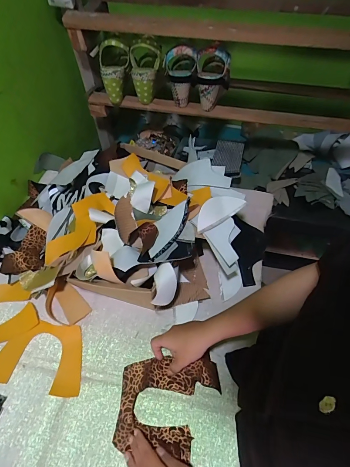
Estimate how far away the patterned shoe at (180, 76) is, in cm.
73.0
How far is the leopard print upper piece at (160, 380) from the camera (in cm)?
48.4
